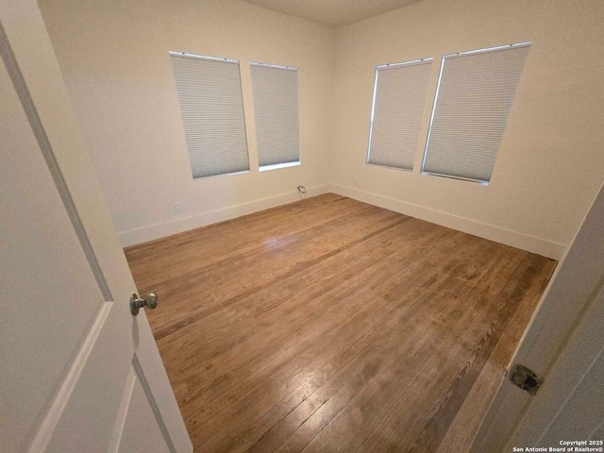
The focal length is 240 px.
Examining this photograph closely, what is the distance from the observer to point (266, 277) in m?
2.35

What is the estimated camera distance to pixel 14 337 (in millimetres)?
311

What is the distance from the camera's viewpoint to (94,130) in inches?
96.3

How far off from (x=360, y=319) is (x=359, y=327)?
87 millimetres

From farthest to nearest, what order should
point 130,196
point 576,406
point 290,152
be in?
point 290,152, point 130,196, point 576,406

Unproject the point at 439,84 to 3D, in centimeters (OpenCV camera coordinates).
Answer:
(171, -177, 299)

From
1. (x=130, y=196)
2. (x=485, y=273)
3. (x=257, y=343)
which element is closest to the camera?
(x=257, y=343)

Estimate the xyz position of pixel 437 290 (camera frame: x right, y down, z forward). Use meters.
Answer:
(1.21, 0.57, 2.14)

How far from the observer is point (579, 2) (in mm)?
2020

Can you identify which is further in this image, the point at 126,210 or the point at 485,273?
the point at 126,210

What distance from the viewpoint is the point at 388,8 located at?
3.08 m

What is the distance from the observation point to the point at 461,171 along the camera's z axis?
307cm

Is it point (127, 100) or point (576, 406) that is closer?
point (576, 406)

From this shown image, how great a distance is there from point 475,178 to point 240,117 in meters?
3.15

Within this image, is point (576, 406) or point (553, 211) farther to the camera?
point (553, 211)

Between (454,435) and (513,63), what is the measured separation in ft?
10.8

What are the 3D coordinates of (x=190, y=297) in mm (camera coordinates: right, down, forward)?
(-979, 624, 2104)

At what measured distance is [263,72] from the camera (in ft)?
11.1

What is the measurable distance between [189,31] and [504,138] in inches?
144

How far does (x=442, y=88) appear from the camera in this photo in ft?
9.79

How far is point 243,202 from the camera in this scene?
148 inches

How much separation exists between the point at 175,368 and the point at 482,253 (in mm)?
3123

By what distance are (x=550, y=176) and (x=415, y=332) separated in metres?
2.22
